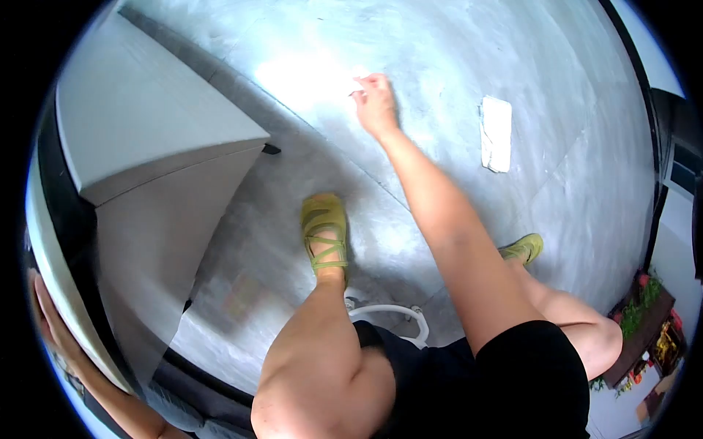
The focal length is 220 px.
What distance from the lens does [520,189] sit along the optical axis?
48.4cm

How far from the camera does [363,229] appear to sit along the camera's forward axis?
0.502 m

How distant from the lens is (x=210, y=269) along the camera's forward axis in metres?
0.548

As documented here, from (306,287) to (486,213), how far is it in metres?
0.501

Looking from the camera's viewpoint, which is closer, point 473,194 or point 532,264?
point 473,194

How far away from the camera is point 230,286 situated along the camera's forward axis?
1.872ft

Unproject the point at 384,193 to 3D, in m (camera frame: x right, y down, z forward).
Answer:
(0.037, -0.073, 0.473)

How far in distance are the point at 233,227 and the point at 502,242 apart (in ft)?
2.355

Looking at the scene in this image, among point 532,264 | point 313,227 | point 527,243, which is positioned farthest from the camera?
point 532,264

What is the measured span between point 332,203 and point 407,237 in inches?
7.47

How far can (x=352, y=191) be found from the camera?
46.9cm

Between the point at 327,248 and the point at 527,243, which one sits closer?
the point at 327,248

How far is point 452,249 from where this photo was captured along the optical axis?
0.866 ft

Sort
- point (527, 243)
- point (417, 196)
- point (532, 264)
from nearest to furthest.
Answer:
point (417, 196) < point (527, 243) < point (532, 264)

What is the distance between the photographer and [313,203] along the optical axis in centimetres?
43.5

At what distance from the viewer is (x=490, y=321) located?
0.183 metres

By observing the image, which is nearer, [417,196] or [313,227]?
[417,196]

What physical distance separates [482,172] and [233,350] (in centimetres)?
105.3

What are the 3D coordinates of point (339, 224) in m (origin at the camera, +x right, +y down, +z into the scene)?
(-0.057, -0.007, 0.454)

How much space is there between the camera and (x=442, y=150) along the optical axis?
0.438m

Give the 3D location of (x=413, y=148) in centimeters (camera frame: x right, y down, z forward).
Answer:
(7.3, -12.6, 33.6)

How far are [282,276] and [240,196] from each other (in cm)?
23.2

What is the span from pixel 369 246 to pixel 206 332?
30.46 inches
